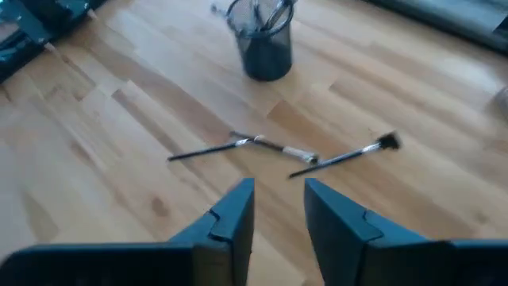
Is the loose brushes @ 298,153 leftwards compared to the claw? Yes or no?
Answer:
no
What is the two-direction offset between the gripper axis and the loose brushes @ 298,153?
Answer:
42 mm to the right, 81 mm down
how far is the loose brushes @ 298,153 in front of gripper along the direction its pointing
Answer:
approx. 230 mm
